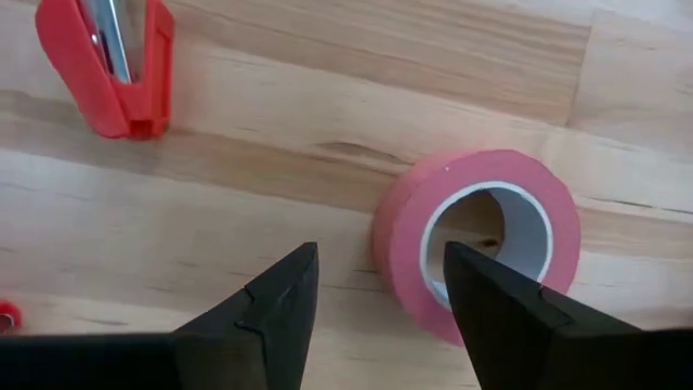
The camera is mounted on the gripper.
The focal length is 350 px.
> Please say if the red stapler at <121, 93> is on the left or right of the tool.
left
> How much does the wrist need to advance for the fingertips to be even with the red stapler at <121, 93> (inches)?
0.3
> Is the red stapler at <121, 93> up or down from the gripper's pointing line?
up
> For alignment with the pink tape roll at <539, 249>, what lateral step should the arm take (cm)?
right by 5.1
